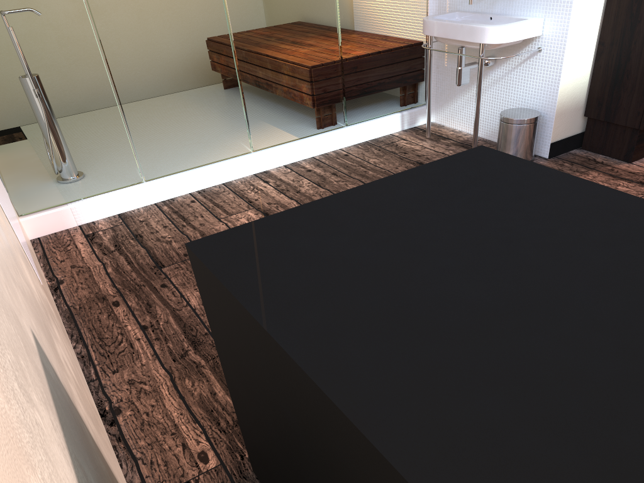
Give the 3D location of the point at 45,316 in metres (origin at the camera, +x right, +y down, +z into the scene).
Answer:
(-0.75, 0.14, 1.51)

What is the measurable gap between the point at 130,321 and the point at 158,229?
80 centimetres

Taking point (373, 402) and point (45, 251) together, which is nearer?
point (373, 402)

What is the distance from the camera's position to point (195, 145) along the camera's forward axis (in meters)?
3.20

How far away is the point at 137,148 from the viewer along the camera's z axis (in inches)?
119

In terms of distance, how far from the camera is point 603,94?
10.2ft

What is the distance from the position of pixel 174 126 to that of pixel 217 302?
7.49ft

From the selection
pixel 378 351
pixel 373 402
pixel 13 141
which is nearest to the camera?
pixel 373 402

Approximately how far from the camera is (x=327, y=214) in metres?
1.15

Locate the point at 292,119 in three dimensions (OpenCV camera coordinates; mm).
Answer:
(-182, -899, 3463)

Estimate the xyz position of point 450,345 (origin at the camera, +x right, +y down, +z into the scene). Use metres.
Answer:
(0.18, 0.11, 0.78)

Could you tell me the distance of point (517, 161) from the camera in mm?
1310

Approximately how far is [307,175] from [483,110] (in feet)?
4.04

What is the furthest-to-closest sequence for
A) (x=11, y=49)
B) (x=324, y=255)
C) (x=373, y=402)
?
(x=11, y=49), (x=324, y=255), (x=373, y=402)

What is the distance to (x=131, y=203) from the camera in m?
3.13

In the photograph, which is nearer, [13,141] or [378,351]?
[378,351]

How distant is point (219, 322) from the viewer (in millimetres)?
1124

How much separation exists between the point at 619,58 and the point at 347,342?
2.92 m

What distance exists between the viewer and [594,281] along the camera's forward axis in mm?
878

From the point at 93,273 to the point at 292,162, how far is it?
1.49 meters

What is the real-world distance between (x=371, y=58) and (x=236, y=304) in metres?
3.01

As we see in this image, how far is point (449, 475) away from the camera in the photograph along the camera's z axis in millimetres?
610

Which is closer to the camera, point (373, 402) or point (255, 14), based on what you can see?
point (373, 402)
